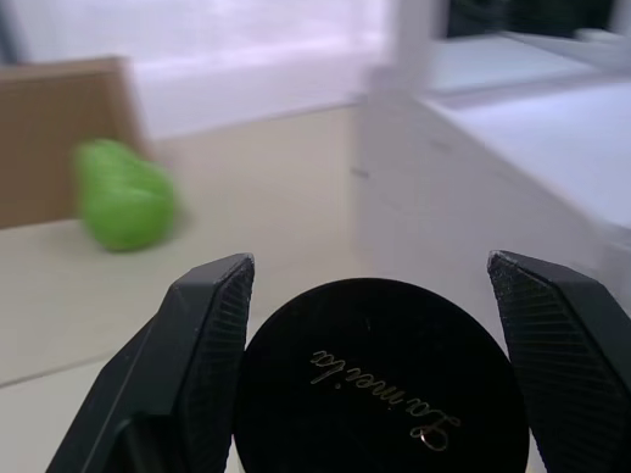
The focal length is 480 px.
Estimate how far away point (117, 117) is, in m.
0.398
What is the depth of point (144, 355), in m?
0.062
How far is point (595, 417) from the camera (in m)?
0.060
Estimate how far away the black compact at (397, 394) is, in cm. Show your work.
Real size ≈ 4.6 cm
Edge pixels: (238, 394), (520, 394)
Size in pixels = 520 - 238 = 282 px
Distance from the camera = focal length * real size / size in pixels = 480 * 4.6 / 282 = 7.8 cm
